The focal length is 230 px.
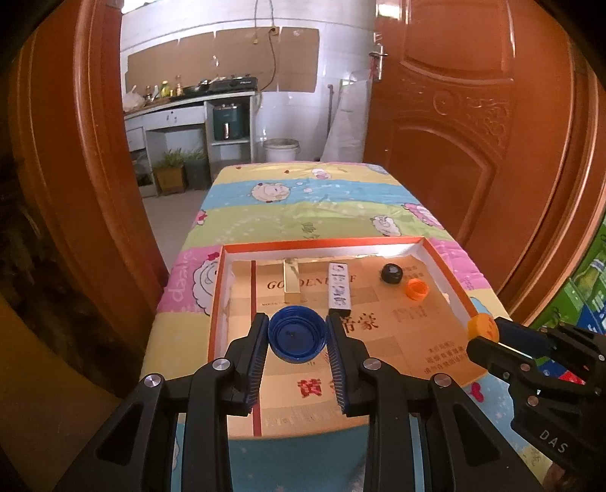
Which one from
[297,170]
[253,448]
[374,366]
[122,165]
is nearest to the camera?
[374,366]

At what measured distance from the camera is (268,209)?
17.03 inches

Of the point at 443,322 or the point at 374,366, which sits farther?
the point at 443,322

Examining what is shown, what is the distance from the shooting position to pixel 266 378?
190 mm

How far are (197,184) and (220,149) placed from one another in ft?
1.111

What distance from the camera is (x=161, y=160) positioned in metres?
1.568

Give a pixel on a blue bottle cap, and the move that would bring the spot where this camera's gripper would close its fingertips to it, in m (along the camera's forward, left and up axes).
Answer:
(297, 335), offset (-0.019, 0.001, -0.003)

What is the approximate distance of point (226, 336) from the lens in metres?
0.226

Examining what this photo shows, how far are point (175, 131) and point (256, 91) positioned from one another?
0.770 metres

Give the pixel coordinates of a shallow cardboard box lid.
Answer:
[451,280]

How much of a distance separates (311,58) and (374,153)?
1371 millimetres

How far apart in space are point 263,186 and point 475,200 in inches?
24.16

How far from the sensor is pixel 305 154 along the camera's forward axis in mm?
2017

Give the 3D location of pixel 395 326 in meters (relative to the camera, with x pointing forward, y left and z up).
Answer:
(0.240, -0.109, -0.076)

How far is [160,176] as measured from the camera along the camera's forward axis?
5.027 feet

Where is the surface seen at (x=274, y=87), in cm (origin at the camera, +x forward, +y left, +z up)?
(161.9, 21.3, 147.9)

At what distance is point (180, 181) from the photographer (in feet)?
5.208

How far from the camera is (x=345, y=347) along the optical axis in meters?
0.086

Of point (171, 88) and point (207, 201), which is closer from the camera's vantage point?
point (207, 201)

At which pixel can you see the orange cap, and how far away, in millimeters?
(480,328), 118 millimeters
